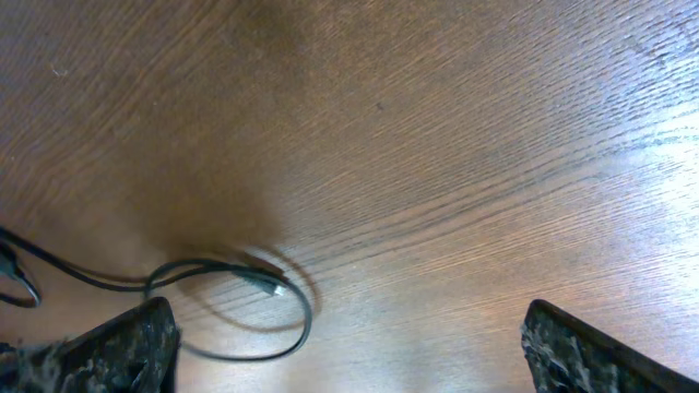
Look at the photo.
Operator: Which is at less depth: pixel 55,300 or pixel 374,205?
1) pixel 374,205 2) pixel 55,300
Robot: 1
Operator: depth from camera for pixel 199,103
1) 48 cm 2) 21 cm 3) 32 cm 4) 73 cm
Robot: 2
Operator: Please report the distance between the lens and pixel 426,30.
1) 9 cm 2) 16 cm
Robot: 2
